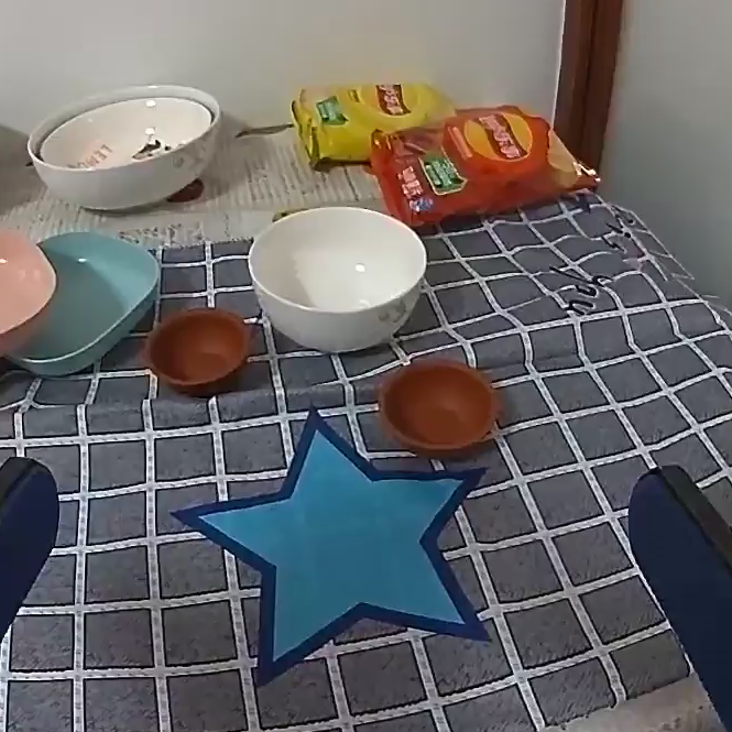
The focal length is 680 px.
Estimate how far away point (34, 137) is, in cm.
62.9
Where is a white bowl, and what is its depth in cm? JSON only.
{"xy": [338, 275], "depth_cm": 51.0}
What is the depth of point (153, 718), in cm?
26.6
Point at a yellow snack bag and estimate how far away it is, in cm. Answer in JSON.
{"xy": [338, 121], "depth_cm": 66.6}
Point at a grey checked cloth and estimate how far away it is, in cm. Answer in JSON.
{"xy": [123, 678], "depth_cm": 28.1}
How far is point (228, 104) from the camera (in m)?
0.754
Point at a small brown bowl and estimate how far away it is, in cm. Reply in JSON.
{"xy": [436, 405], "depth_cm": 41.6}
